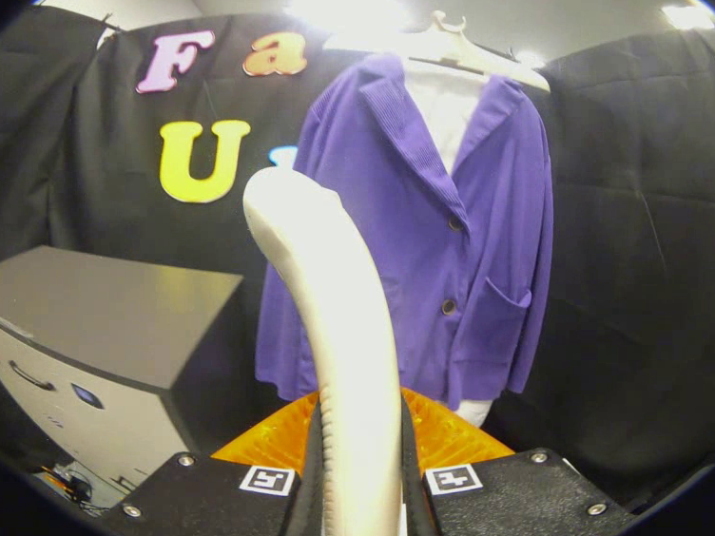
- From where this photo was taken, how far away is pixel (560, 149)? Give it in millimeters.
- approximately 745 millimeters
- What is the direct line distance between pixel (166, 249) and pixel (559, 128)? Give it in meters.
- approximately 1.297 meters
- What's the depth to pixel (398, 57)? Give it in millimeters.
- approximately 367 millimeters
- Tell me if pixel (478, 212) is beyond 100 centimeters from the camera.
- no
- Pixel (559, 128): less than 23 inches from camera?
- no
